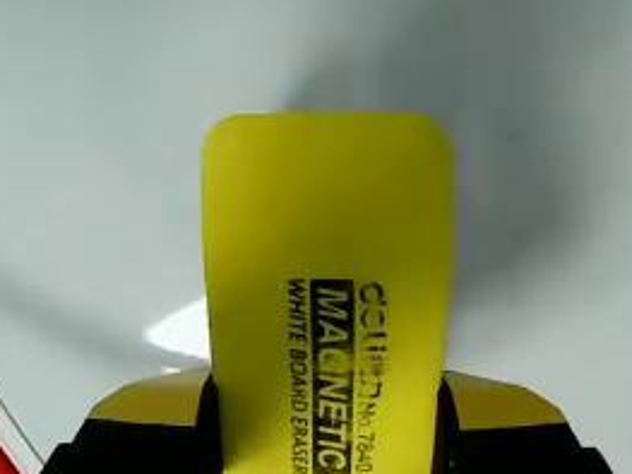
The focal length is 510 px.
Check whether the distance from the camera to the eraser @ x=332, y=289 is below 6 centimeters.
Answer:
no
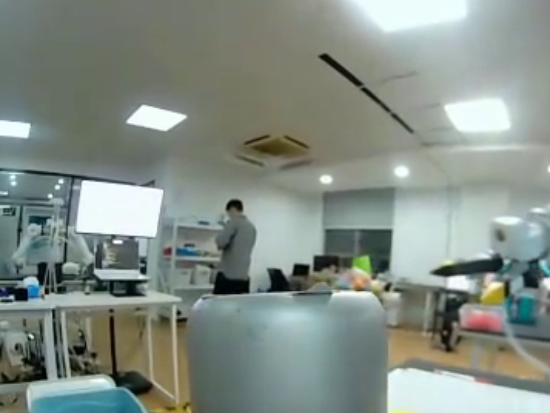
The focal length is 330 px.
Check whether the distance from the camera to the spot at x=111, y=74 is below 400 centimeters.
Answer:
yes
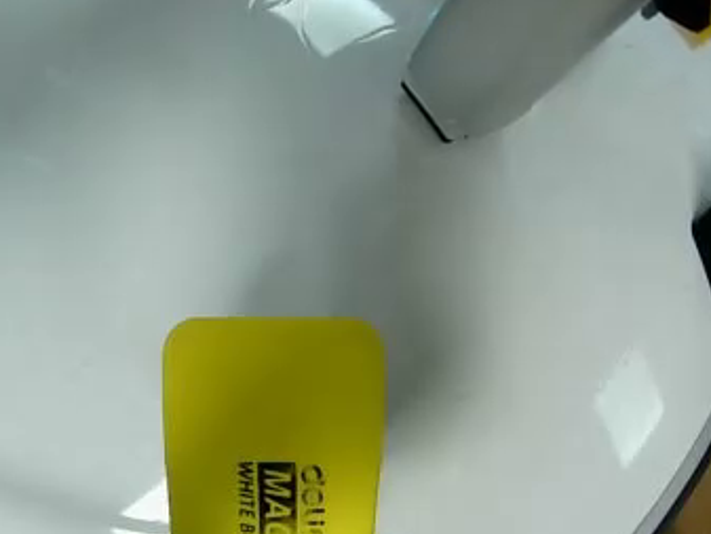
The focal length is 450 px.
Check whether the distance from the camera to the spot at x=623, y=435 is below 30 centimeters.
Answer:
yes
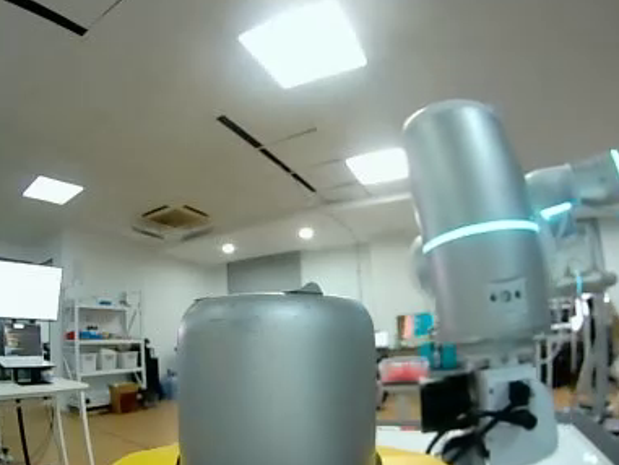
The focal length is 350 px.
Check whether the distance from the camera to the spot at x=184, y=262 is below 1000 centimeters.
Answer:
yes
